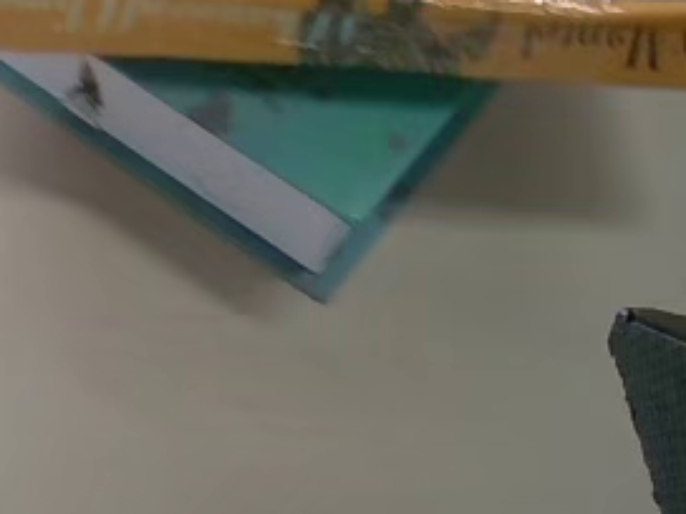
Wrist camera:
point x=134, y=313 z distance from camera - 20 cm
point x=145, y=134 depth from viewpoint - 22 cm
estimated depth of point x=139, y=152 - 22 cm
camera range to point x=394, y=74 - 22 cm
